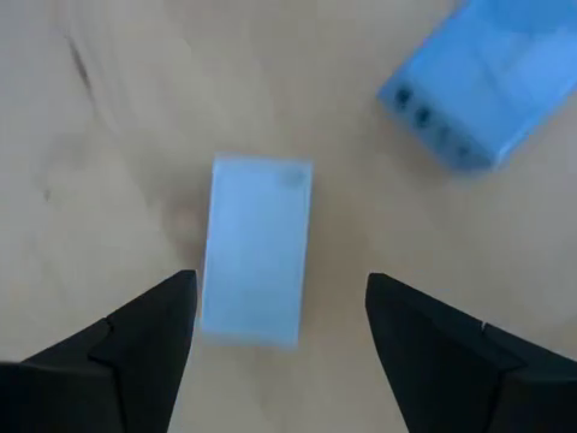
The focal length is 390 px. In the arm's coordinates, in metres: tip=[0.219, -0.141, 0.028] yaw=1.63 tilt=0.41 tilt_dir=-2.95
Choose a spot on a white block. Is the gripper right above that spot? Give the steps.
White block: pixel (256, 250)
Going straight down, the gripper lands at: (278, 281)
Gap right in the picture: about -0.007 m
Gap up in the picture: about 0.010 m
Picture right, in the arm's axes = (cos(yaw), sin(yaw)) = (cos(1.63), sin(1.63)) = (-0.059, 0.998)
Picture up, in the arm's axes = (-sin(yaw), cos(yaw)) = (-0.998, -0.059)
Move = gap right * picture right + gap up * picture up = -0.007 * (-0.059, 0.998) + 0.010 * (-0.998, -0.059) = (-0.010, -0.008) m
Goal = tip + move = (0.219, -0.141) + (-0.010, -0.008) = (0.209, -0.149) m
Length of the move = sqrt((-0.010)^2 + (-0.008)^2) = 0.013 m
Lined up (within 0.02 m)? 0.013 < 0.02, so yes
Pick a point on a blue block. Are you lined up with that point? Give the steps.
Blue block: pixel (491, 73)
Going straight down, the gripper lands at: (278, 281)
Gap right in the picture: about 0.065 m
Gap up in the picture: about 0.063 m
Picture right, in the arm's axes = (cos(yaw), sin(yaw)) = (cos(1.63), sin(1.63)) = (-0.059, 0.998)
Picture up, in the arm's axes = (-sin(yaw), cos(yaw)) = (-0.998, -0.059)
Move = gap right * picture right + gap up * picture up = 0.065 * (-0.059, 0.998) + 0.063 * (-0.998, -0.059) = (-0.067, 0.061) m
Goal = tip + move = (0.219, -0.141) + (-0.067, 0.061) = (0.152, -0.080) m
Length of the move = sqrt((-0.067)^2 + 0.061^2) = 0.091 m
Lined up (within 0.02 m)? 0.091 >= 0.02, so no
